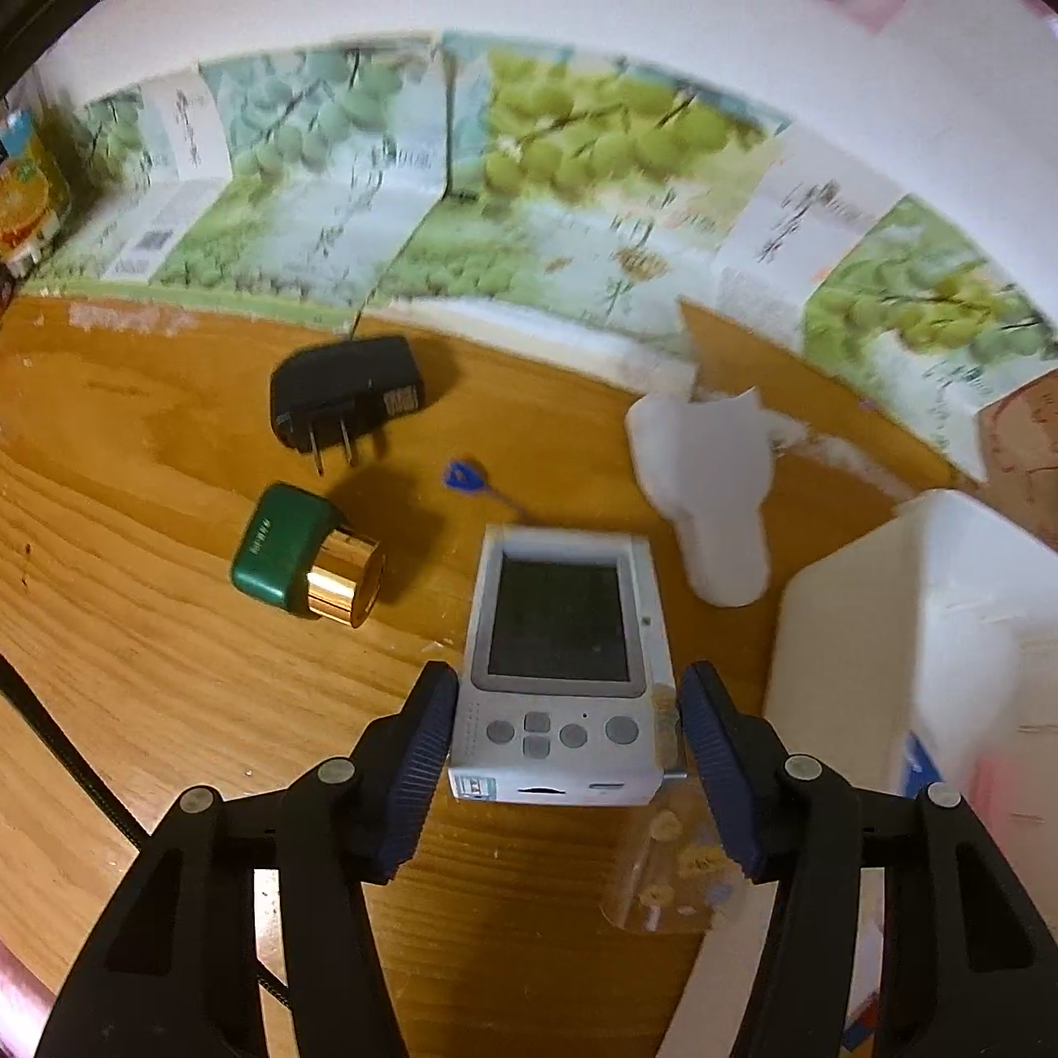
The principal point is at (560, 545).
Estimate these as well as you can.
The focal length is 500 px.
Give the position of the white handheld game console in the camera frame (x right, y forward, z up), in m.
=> (0.000, 0.120, -0.042)
